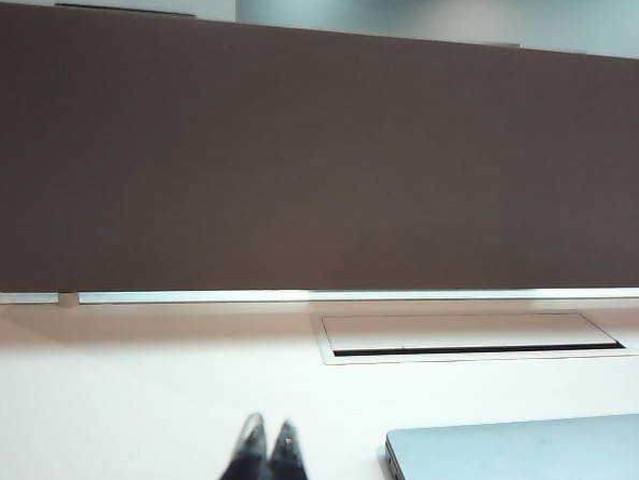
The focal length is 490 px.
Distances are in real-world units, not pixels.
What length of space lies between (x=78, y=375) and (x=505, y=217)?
54.6cm

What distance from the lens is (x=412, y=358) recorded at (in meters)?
0.56

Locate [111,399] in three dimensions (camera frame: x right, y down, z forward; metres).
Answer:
(-0.195, 0.149, 0.460)

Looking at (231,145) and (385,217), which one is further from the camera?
(385,217)

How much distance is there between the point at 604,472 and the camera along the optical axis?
15.15 inches

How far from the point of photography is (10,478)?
367mm

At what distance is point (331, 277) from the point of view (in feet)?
2.16

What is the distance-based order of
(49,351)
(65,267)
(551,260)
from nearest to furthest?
1. (49,351)
2. (65,267)
3. (551,260)

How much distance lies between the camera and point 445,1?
8.135ft

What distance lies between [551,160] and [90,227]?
0.58 meters

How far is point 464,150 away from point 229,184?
29.3 cm

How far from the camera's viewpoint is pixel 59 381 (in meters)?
0.48

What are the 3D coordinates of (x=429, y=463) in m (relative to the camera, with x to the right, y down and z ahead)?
(0.085, 0.174, 0.381)

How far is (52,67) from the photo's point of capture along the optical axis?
0.51 meters

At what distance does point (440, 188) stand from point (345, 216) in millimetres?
127

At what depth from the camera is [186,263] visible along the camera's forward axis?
616 mm

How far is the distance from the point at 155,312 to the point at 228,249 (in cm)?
12.3

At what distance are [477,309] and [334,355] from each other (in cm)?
24.9

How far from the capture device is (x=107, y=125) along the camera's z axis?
0.54 m

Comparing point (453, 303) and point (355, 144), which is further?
point (453, 303)

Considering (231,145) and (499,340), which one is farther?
(499,340)

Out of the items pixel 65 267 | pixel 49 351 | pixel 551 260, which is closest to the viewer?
pixel 49 351

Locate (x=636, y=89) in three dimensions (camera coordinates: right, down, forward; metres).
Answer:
(0.397, -0.189, 0.618)
